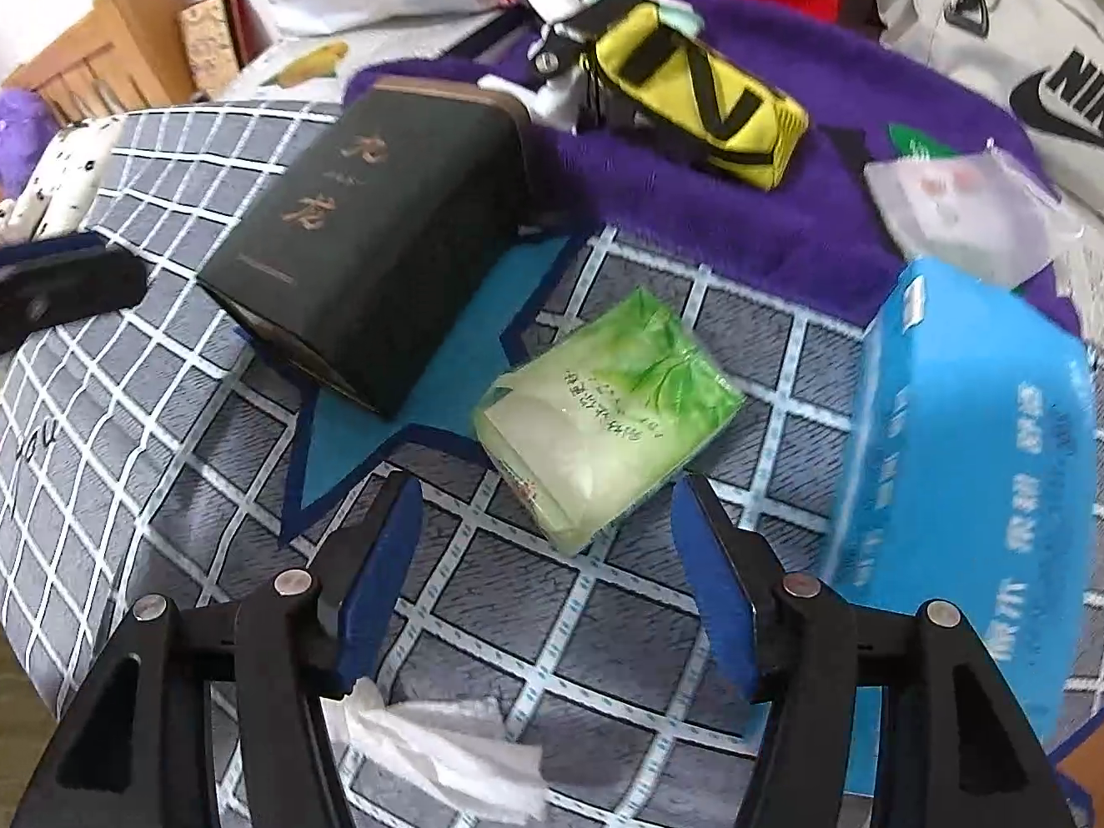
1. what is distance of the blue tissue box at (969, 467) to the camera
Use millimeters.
97 millimeters
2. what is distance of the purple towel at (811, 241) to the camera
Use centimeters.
16 centimeters
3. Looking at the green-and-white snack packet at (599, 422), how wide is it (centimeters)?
7 centimeters
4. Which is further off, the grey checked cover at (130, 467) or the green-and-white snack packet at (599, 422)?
the grey checked cover
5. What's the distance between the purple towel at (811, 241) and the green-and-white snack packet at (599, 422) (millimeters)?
101 millimeters
